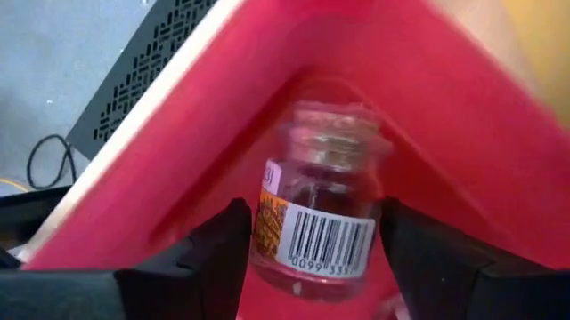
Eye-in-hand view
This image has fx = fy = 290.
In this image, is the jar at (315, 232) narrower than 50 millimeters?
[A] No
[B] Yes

B

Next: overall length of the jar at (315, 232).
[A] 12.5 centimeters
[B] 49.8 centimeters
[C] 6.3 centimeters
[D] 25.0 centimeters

C

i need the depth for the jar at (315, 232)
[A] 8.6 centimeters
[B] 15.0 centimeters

A

